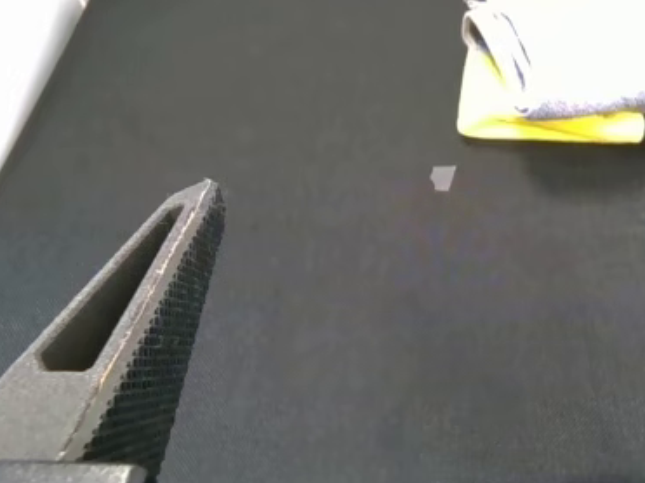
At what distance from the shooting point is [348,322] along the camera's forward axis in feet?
1.176

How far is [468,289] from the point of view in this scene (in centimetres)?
36.3

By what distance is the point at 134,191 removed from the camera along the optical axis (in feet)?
1.520

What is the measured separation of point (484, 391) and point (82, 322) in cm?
27.2

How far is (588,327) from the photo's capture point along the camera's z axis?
334 mm

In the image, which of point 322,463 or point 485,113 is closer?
point 322,463

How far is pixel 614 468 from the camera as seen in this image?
279 millimetres

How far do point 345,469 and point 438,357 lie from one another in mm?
87

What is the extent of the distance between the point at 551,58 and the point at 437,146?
0.364ft

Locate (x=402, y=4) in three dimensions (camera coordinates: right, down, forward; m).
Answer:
(0.089, -0.258, 0.614)

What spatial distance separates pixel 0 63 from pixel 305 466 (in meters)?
0.435

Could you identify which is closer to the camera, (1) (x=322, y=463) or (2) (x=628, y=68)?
(1) (x=322, y=463)

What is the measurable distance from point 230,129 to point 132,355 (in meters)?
0.440

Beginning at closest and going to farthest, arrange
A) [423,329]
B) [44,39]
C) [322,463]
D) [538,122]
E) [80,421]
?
[80,421] → [322,463] → [423,329] → [538,122] → [44,39]

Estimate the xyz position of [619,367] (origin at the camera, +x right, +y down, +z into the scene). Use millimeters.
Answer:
(178, 75, 314)

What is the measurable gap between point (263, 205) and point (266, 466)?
0.199 meters

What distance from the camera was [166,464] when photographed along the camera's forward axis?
1.028 ft

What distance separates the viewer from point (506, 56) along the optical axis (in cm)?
44.5

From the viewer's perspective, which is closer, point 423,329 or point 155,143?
point 423,329

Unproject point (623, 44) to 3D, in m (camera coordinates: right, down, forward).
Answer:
(0.232, -0.152, 0.413)

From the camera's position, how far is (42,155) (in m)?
0.505

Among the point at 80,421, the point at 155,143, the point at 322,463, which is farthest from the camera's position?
the point at 155,143

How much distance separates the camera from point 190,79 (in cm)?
56.2
